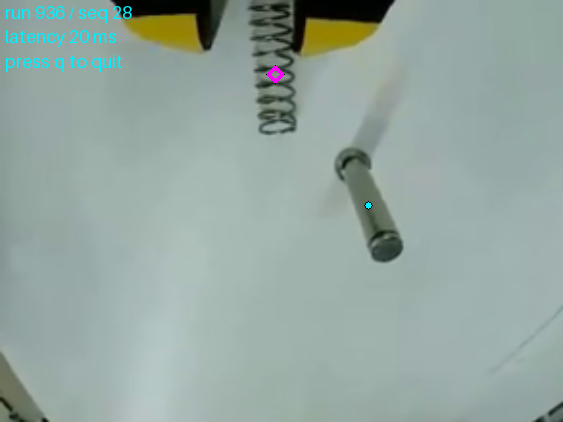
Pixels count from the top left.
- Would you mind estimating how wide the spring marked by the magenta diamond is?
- 0.017 m
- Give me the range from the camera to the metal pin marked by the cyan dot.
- 0.117 m
